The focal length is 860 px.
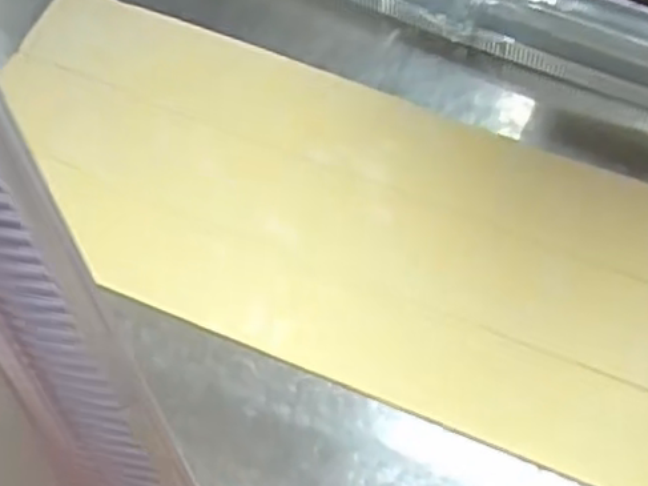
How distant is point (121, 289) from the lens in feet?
1.995

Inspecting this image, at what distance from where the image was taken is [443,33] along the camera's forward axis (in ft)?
2.386

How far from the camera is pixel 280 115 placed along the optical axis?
2.339 ft

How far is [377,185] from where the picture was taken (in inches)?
26.70

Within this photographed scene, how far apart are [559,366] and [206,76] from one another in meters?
0.364

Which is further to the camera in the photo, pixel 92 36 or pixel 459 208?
pixel 92 36

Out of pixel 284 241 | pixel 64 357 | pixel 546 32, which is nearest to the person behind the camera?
pixel 64 357

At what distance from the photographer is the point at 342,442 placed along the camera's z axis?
1.890 feet

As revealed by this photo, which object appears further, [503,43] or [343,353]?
[503,43]

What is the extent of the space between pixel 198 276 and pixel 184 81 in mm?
177

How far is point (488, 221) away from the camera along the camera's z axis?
0.660m

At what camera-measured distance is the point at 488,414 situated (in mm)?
576

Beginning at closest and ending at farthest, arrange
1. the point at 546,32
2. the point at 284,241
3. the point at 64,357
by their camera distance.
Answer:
the point at 64,357 < the point at 284,241 < the point at 546,32

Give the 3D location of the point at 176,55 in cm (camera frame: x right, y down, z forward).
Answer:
(-11.7, -14.8, 73.9)

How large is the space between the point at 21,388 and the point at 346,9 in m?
0.619

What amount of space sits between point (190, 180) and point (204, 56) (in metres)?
0.123

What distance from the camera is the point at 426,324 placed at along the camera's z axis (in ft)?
2.032

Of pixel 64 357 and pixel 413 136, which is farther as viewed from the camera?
pixel 413 136

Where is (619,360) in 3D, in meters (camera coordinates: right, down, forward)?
(0.210, 0.082, 0.589)

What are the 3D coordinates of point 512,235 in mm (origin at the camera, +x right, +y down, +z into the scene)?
(145, -6, 653)

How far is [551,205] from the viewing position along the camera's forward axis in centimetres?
66.1

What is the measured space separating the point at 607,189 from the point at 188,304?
32.8cm

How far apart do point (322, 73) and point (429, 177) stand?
0.131m
